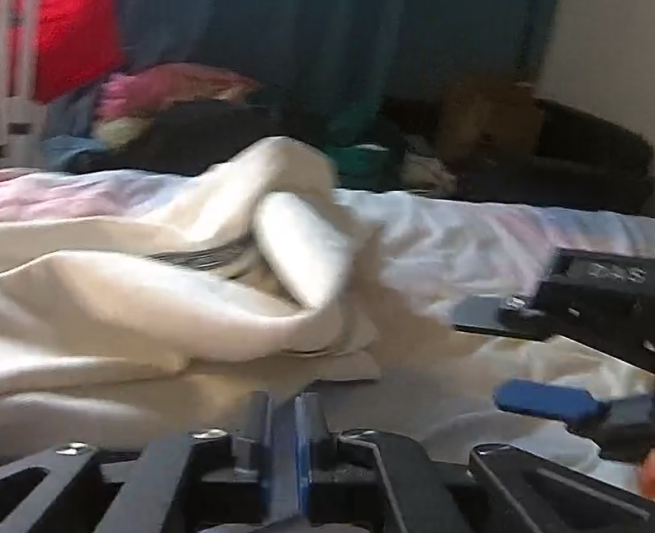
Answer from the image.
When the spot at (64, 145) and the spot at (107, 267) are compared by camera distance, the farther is the spot at (64, 145).
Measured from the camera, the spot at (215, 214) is 48 cm away.
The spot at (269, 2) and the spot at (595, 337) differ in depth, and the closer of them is the spot at (595, 337).
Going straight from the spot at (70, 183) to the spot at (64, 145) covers 87 cm.
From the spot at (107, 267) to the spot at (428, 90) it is 183 cm.
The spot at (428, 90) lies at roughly 204 cm from the camera.
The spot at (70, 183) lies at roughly 63 cm from the camera.
